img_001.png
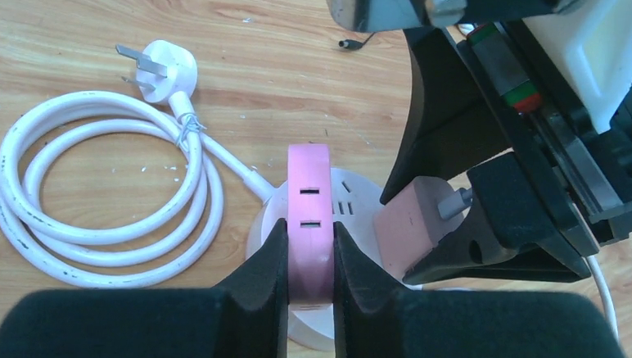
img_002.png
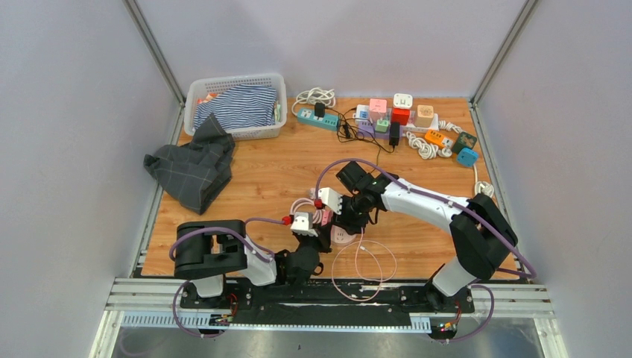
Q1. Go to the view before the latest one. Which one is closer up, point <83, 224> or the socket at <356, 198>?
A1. Point <83, 224>.

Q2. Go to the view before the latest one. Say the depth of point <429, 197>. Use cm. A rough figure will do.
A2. 17 cm.

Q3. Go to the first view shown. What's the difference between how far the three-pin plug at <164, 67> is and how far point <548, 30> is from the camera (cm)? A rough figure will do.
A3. 13 cm.

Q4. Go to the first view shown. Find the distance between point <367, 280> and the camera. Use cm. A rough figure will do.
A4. 9 cm.

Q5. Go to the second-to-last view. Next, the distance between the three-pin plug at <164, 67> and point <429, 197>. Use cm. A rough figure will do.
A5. 16 cm.

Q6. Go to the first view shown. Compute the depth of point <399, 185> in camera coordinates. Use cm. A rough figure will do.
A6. 19 cm.

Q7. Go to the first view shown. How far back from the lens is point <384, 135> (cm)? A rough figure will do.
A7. 30 cm.

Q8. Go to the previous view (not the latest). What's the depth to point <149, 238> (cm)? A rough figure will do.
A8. 18 cm.

